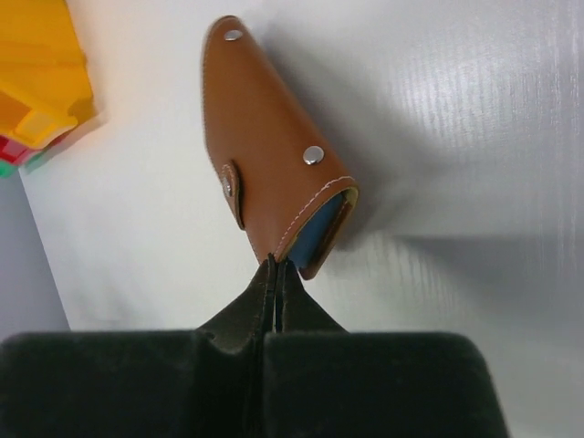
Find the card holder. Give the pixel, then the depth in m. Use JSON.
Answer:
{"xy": [265, 155], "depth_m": 0.137}

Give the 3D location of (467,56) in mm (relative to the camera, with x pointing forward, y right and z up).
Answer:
(118, 57, 55)

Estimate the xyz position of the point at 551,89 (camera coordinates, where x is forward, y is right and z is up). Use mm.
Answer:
(105, 77, 39)

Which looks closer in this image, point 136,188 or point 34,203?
point 136,188

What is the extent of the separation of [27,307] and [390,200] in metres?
0.760

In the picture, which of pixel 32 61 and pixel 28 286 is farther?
pixel 28 286

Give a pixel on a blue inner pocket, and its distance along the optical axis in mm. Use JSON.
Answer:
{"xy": [321, 230], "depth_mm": 135}

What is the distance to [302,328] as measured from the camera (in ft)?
0.260

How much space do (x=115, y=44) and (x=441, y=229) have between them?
10.68 inches

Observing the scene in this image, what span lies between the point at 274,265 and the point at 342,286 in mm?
59

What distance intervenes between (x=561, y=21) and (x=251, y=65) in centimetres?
10.4

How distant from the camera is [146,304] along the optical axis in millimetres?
363

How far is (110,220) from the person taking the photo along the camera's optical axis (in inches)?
14.55

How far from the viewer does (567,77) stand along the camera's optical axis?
10.2 centimetres

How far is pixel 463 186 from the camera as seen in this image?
12.9 centimetres

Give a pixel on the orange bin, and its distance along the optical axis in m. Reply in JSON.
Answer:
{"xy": [36, 73], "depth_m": 0.283}

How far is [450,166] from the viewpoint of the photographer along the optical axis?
0.130 metres

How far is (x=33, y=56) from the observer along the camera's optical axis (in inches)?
11.01

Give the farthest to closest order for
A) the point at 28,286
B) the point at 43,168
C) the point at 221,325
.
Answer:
the point at 28,286 → the point at 43,168 → the point at 221,325

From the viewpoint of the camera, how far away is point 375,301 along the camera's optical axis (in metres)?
0.169
